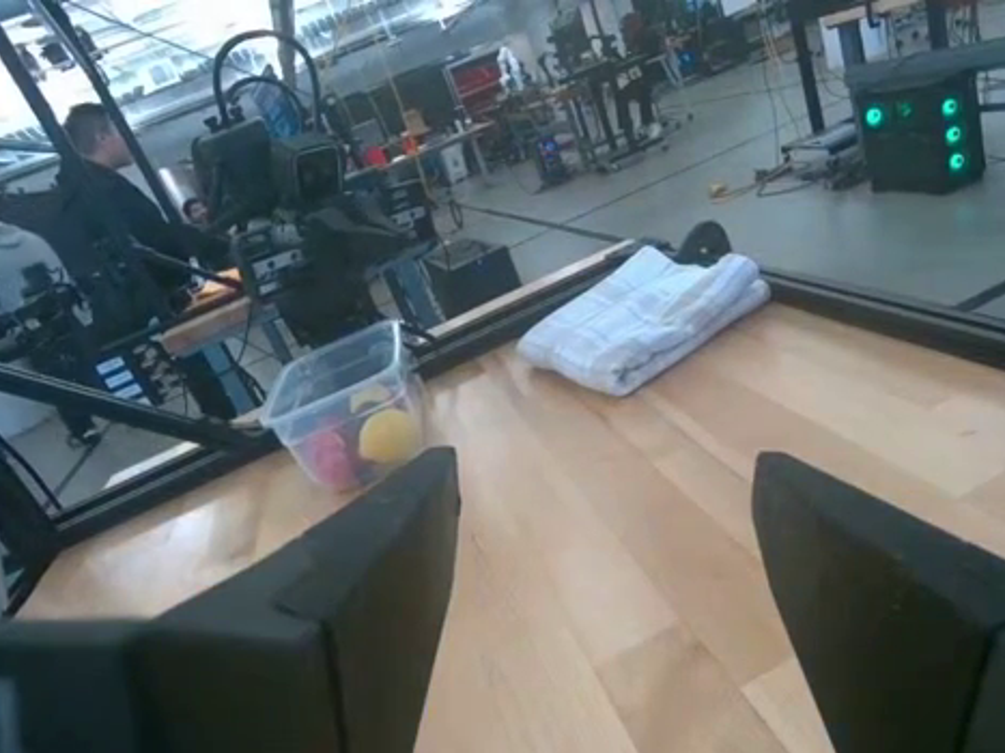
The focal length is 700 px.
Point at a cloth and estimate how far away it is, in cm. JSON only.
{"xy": [623, 332], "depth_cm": 57.5}
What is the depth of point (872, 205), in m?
3.31
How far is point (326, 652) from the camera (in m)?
0.07
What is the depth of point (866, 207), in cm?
331.5
